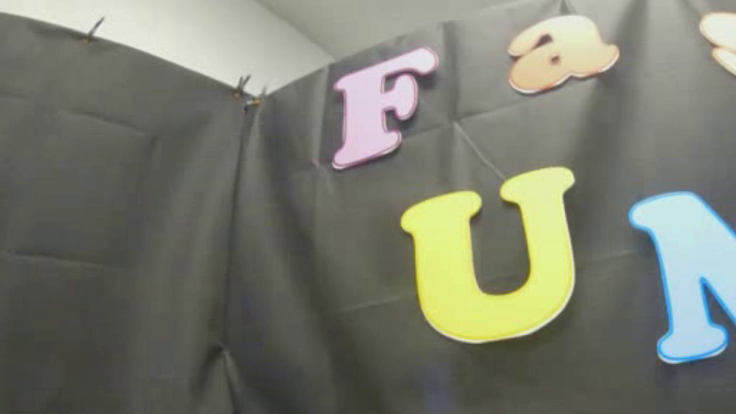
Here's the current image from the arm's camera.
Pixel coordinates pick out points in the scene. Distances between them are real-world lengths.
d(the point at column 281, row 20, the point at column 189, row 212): 174 cm
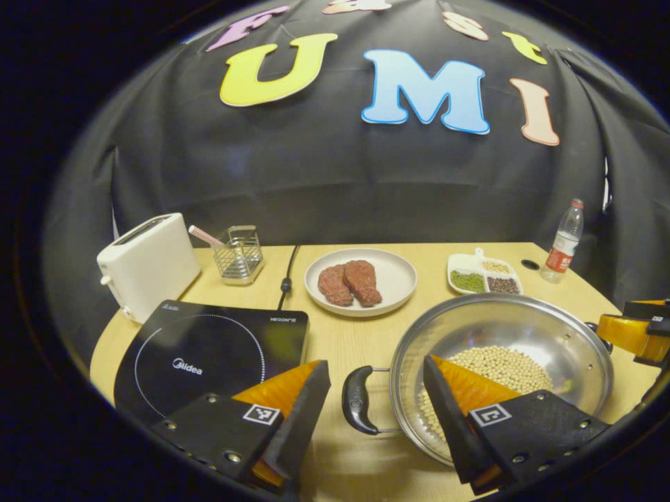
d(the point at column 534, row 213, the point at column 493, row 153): 29 cm
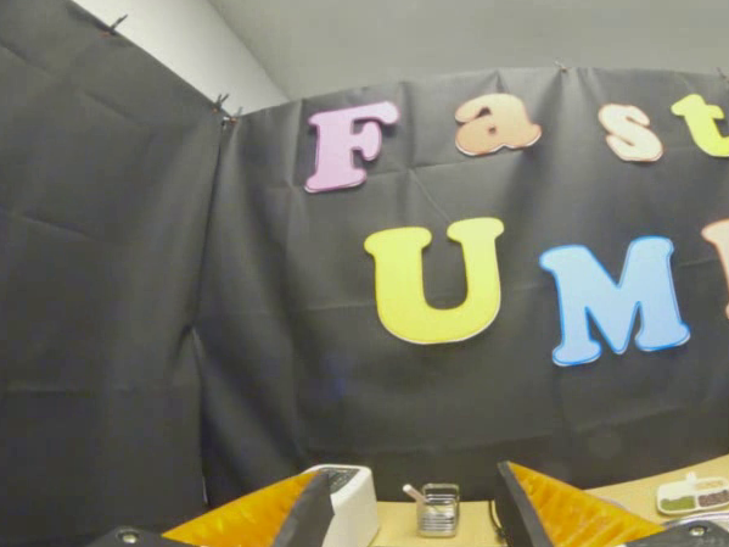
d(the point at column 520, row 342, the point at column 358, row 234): 52 cm
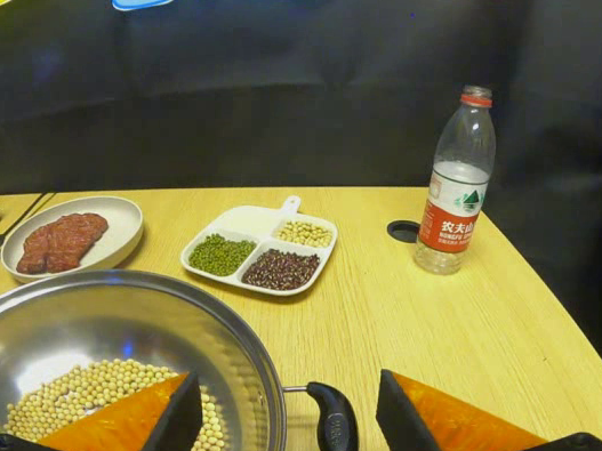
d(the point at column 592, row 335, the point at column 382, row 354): 76 cm
